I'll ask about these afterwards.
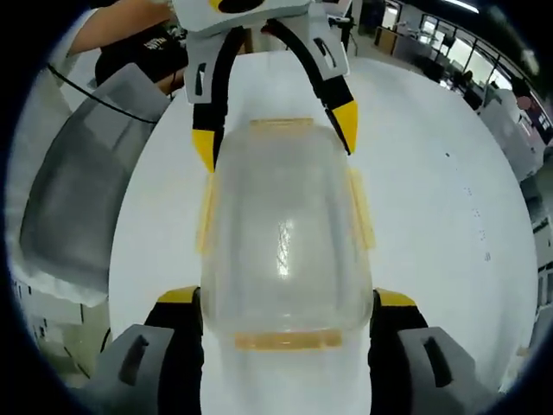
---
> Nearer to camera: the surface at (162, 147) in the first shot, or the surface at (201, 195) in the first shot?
the surface at (201, 195) in the first shot
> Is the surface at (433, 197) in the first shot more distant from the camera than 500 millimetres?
no
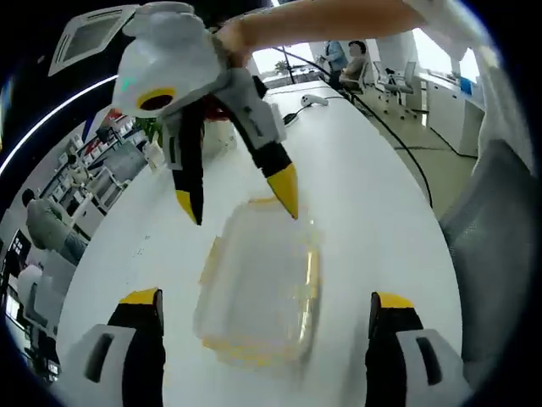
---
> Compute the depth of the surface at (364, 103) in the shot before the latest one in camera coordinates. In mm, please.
approximately 291 millimetres
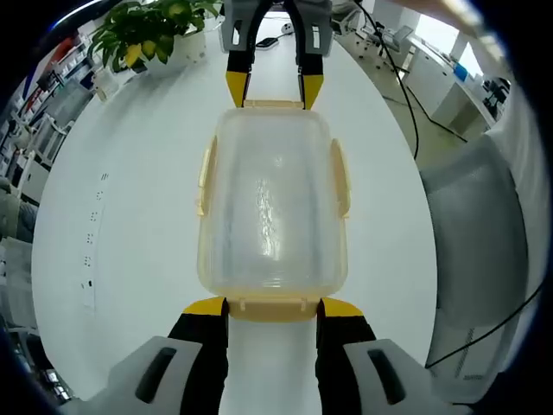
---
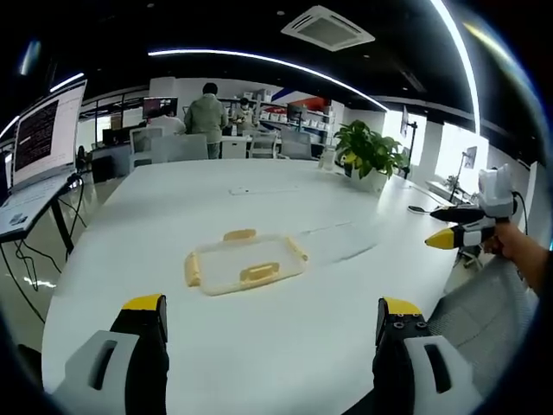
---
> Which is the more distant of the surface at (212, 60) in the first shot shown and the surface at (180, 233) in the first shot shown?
the surface at (180, 233) in the first shot shown
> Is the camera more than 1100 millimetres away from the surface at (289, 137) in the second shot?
no
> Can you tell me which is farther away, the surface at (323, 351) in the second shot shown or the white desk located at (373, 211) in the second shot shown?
the white desk located at (373, 211) in the second shot shown
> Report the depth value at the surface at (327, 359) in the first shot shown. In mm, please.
approximately 131 millimetres
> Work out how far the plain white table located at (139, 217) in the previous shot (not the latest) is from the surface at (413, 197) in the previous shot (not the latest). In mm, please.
approximately 435 millimetres
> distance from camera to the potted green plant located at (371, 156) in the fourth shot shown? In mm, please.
approximately 724 millimetres
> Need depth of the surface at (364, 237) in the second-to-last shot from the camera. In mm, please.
approximately 214 millimetres
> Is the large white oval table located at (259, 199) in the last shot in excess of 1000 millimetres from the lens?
no
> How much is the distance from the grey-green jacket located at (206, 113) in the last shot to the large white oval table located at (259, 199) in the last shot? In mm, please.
approximately 2303 millimetres
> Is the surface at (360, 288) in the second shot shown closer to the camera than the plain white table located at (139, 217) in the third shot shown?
yes
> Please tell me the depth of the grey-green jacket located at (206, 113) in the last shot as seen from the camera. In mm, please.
approximately 2173 millimetres
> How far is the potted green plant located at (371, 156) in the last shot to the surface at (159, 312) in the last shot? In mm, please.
approximately 888 millimetres
